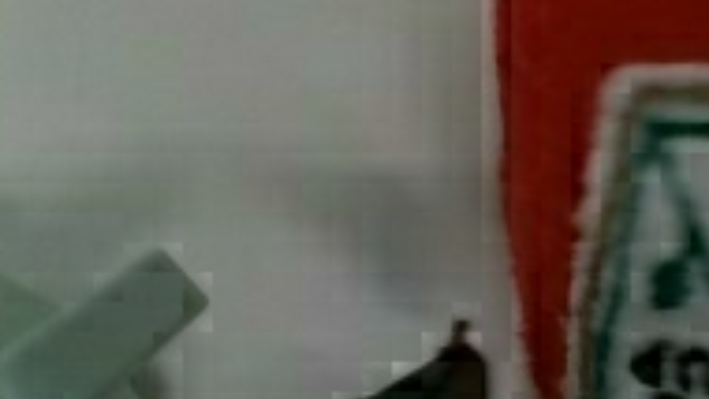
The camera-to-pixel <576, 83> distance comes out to 0.149 m.
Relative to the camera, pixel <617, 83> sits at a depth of 0.146 m.
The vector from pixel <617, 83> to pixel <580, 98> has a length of 0.005 m.
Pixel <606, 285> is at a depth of 0.148 m.
